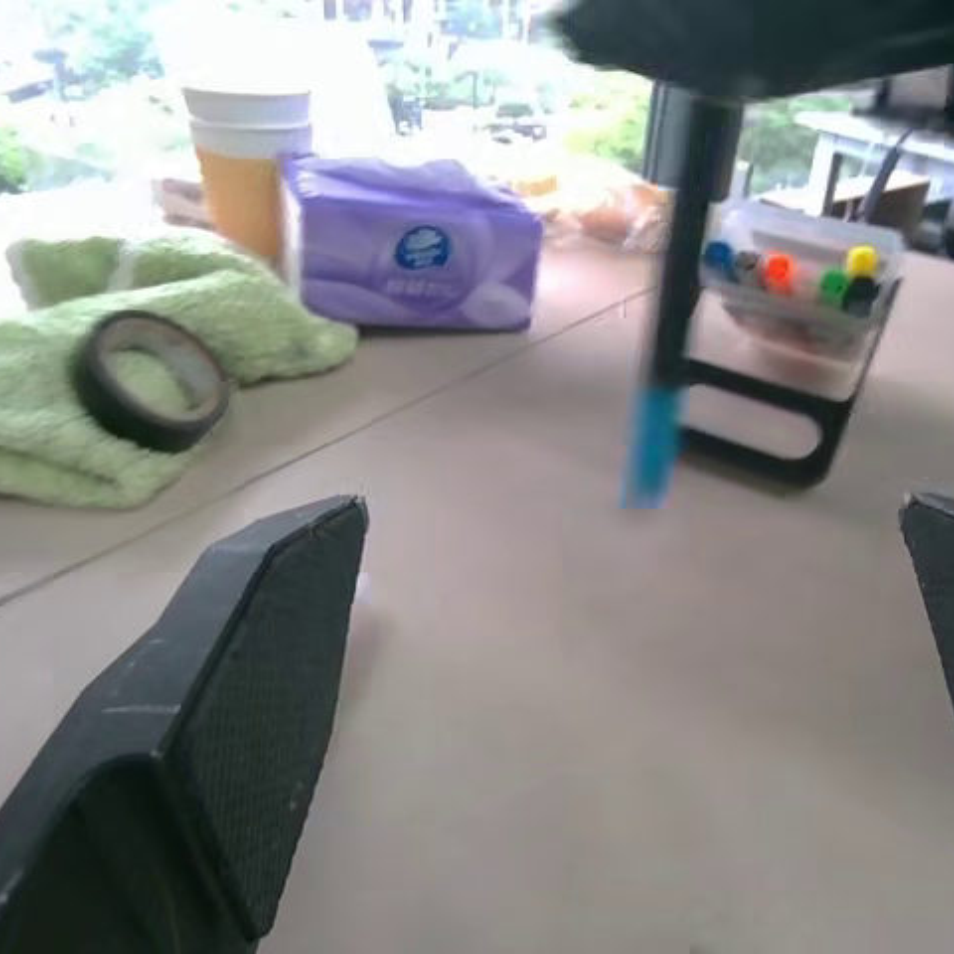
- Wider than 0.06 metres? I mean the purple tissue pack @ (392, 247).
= yes
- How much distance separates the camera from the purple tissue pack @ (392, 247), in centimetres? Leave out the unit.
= 35.5
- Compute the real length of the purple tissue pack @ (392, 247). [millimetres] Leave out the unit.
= 116
